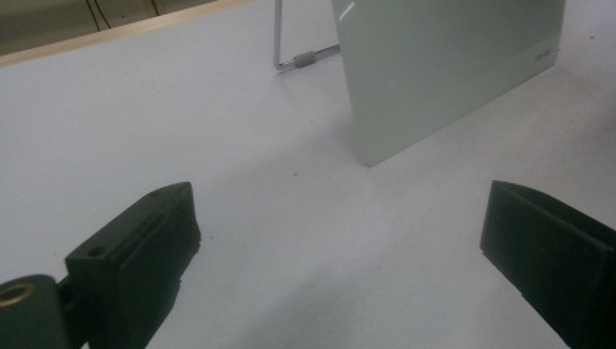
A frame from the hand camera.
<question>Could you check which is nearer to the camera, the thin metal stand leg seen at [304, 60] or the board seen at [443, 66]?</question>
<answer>The board</answer>
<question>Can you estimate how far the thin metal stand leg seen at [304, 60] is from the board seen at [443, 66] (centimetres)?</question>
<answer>Roughly 13.0 centimeters</answer>
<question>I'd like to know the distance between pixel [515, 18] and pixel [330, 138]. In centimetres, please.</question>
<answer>Roughly 15.0 centimeters</answer>
